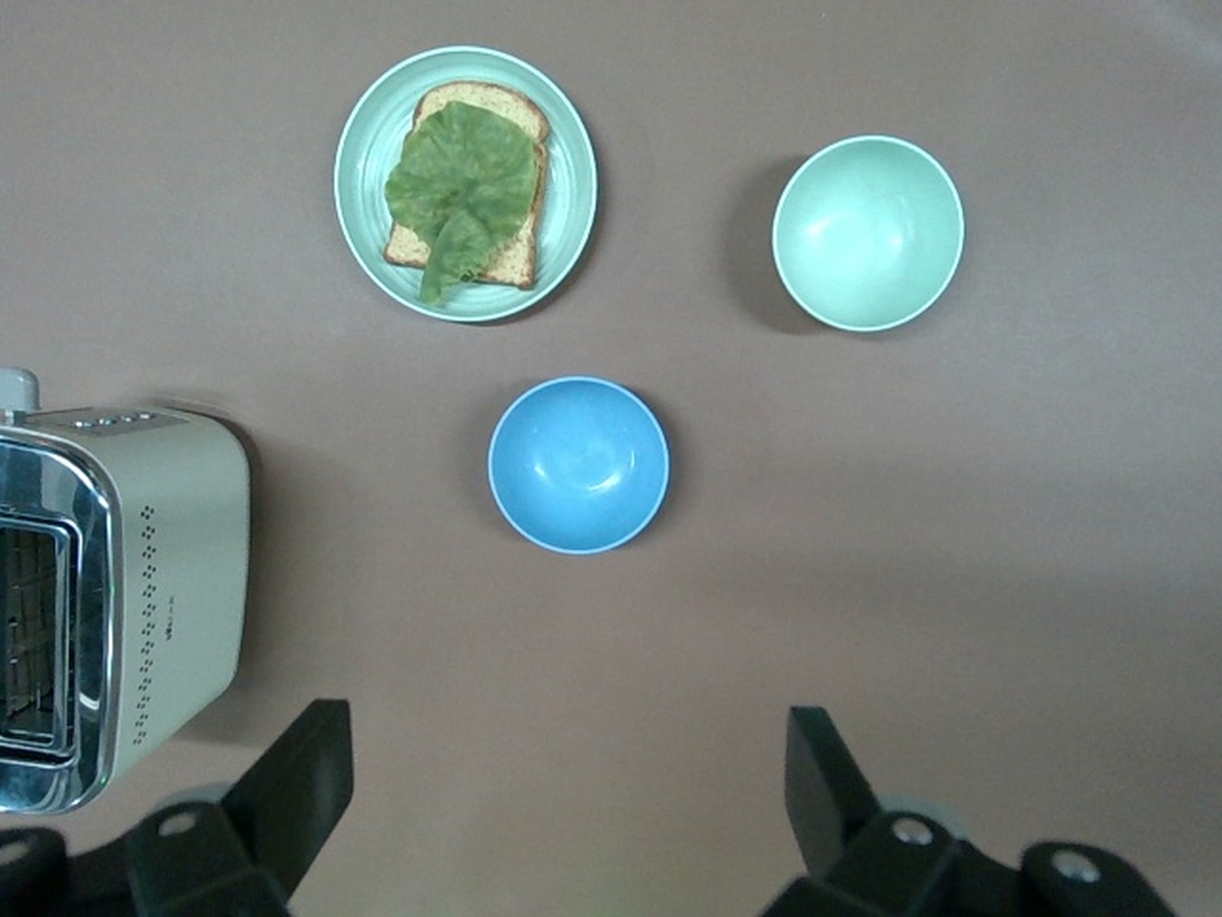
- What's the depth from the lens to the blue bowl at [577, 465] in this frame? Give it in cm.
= 60.5
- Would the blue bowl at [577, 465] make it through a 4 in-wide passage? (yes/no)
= No
